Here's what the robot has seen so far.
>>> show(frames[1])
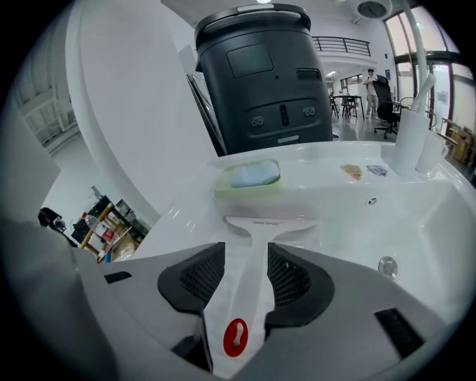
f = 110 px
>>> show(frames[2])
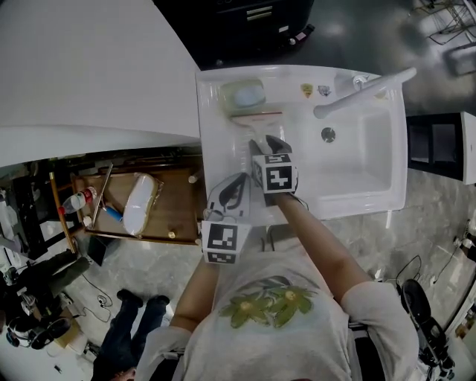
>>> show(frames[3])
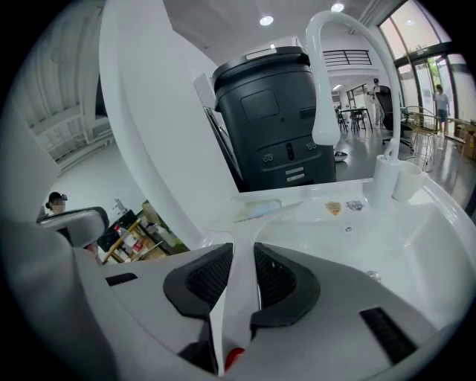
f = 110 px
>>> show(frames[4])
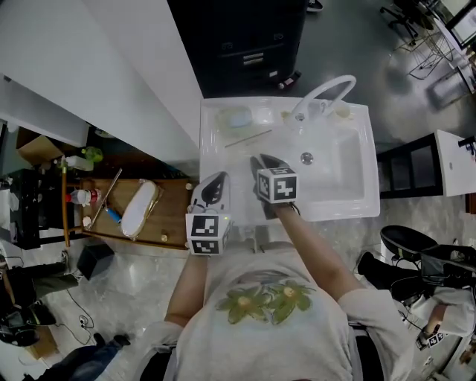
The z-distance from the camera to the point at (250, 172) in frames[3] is 0.609 metres.
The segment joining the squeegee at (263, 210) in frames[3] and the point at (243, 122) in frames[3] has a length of 0.424 metres.
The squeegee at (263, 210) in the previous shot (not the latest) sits 0.286 metres from the camera.
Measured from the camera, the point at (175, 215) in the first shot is 0.173 metres away.
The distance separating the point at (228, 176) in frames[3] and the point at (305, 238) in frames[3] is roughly 0.316 metres.
